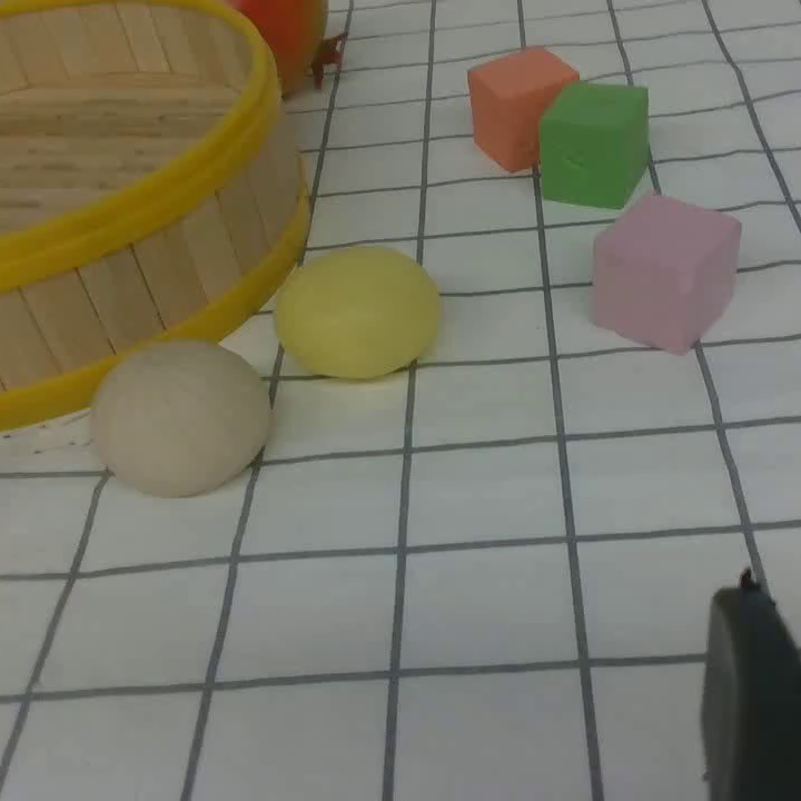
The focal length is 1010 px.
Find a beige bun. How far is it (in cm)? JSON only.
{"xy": [179, 418], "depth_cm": 29.1}
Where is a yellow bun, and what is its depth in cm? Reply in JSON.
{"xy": [358, 313], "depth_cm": 31.7}
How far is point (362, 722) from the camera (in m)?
0.244
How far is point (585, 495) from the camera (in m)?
0.288
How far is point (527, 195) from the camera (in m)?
0.406
